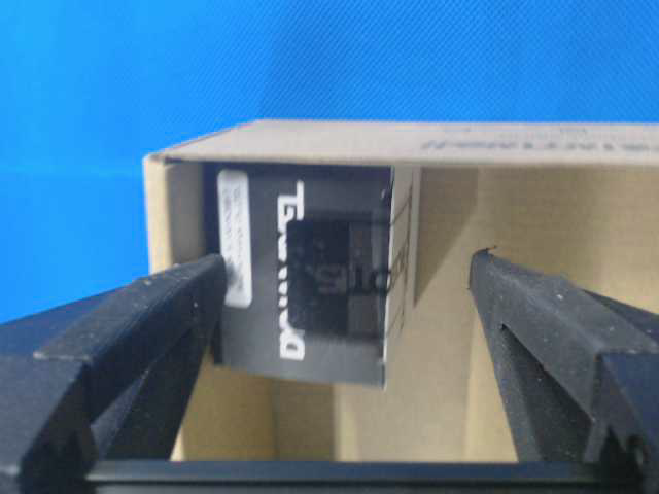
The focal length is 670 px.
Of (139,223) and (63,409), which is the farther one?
(139,223)

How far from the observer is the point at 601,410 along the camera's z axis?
3.57 inches

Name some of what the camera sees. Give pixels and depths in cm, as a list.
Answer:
- black box (305, 310): 17.7 cm
- cardboard box (444, 349): 23.0 cm

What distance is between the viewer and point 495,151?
0.525 ft

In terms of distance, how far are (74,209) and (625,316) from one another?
0.202 metres

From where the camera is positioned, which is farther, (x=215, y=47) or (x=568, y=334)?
(x=215, y=47)

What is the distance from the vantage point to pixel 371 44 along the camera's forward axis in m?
0.209

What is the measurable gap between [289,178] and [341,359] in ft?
0.166

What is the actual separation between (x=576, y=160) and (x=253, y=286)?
8.6 cm

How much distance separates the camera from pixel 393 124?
0.209m

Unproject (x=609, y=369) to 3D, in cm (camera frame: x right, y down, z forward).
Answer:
(3.7, 1.5, 8.8)

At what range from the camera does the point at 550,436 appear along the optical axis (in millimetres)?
117

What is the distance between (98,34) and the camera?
0.227 meters

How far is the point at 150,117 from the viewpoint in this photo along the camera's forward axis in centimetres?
23.1

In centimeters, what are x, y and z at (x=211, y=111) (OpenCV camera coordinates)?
(-3.8, -4.9, 22.6)

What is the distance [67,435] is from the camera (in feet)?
0.286

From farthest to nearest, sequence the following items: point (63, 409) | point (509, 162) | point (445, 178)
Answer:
point (445, 178) > point (509, 162) > point (63, 409)

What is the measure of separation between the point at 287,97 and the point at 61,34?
0.083 metres
